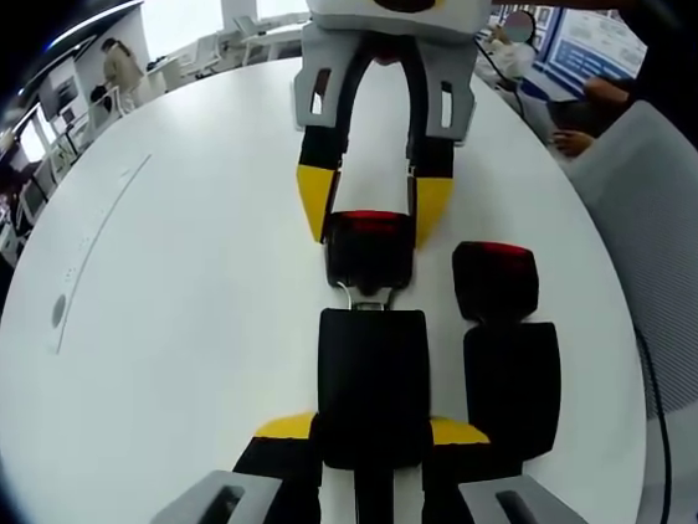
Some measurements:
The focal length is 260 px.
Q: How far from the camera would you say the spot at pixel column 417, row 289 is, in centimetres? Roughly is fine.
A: 16 centimetres
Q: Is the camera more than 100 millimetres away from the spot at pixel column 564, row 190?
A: Yes
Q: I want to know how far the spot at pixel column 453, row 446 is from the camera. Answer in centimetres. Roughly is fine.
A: 7 centimetres
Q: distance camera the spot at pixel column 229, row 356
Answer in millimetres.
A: 135 millimetres
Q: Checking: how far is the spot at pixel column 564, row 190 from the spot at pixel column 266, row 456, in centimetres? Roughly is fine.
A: 35 centimetres
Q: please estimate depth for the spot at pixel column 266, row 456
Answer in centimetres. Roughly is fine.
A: 7 centimetres
